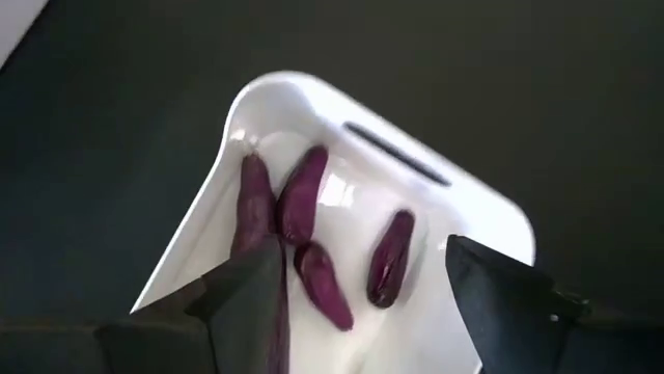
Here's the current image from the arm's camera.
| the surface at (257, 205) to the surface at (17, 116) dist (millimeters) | 136 |
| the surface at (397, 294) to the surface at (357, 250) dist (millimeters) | 37 |
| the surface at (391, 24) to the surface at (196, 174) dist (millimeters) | 151 |
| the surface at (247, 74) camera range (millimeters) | 197 |
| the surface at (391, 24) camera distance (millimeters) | 211 |
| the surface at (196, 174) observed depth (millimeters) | 195 |
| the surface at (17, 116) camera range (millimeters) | 176 |
